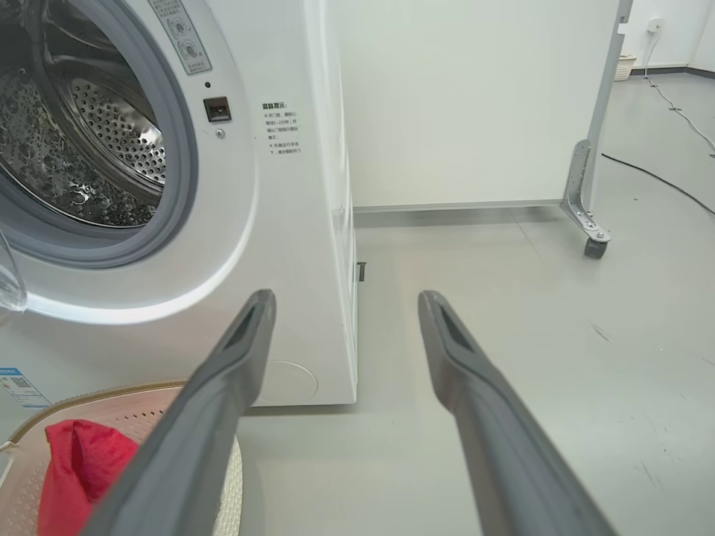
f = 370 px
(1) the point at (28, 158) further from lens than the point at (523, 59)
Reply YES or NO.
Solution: NO
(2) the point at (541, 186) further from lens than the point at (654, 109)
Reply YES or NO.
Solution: NO
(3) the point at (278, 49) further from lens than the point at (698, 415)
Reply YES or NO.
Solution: NO
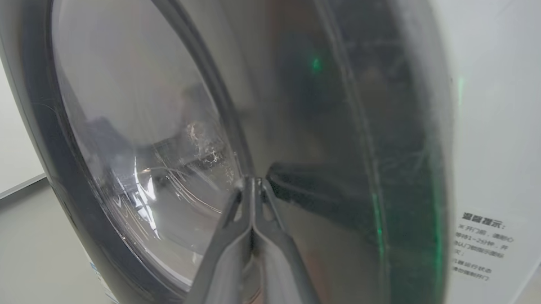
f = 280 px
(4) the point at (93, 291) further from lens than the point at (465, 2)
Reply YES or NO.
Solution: YES
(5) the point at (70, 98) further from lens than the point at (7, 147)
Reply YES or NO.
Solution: NO
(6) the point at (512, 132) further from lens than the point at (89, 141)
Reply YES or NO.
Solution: NO
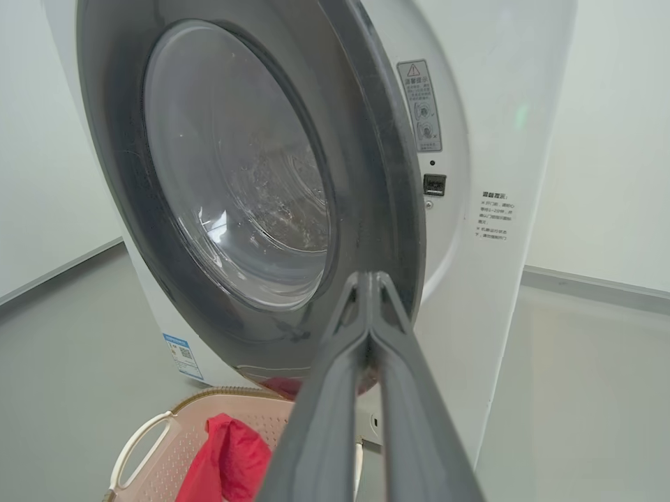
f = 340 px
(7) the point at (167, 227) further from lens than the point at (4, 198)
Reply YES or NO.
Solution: NO
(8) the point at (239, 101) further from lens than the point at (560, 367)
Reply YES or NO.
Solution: NO
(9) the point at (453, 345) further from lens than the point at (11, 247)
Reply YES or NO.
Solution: NO
